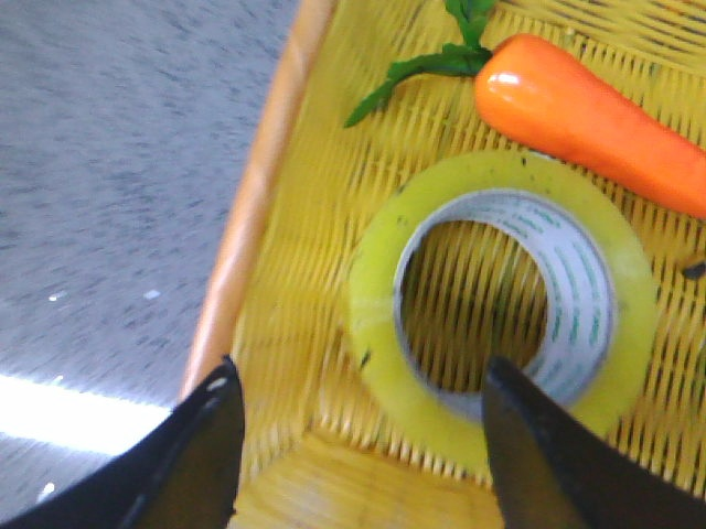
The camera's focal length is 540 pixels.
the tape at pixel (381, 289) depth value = 18.5 cm.
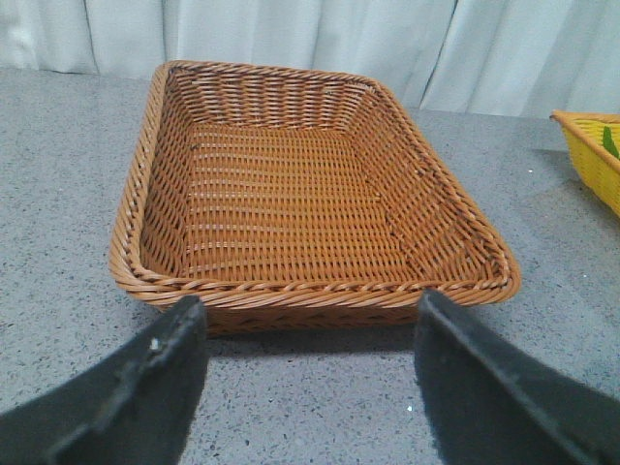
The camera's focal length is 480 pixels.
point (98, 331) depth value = 28.9 cm.
